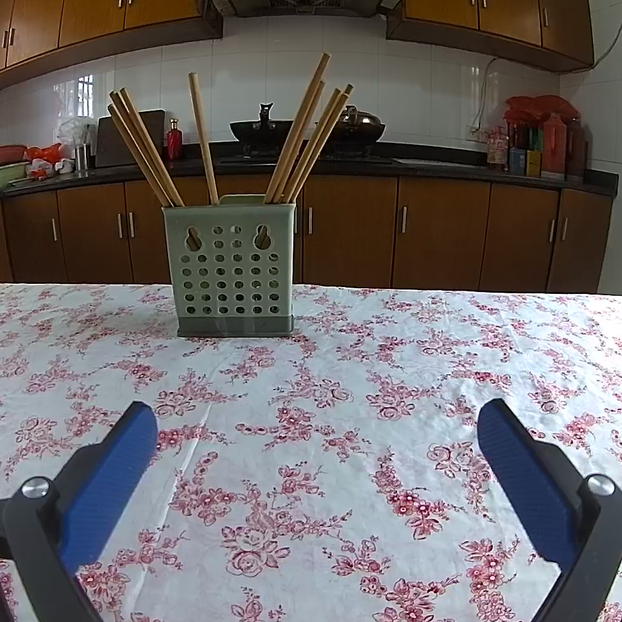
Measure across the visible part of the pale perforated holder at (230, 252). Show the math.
Physical size: about 12.7 cm
Opposite edges: (169, 265), (292, 265)
Size in pixels = 292 - 169 = 123 px
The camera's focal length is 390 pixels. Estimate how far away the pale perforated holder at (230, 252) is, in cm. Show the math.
Depth = focal length * physical size / size in pixels = 390 * 12.7 / 123 = 40.3 cm
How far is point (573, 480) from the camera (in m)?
0.067
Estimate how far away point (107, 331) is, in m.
0.405
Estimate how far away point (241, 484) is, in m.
0.223
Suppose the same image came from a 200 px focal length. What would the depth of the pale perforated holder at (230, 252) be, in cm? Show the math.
Depth = focal length * physical size / size in pixels = 200 * 12.7 / 123 = 20.7 cm
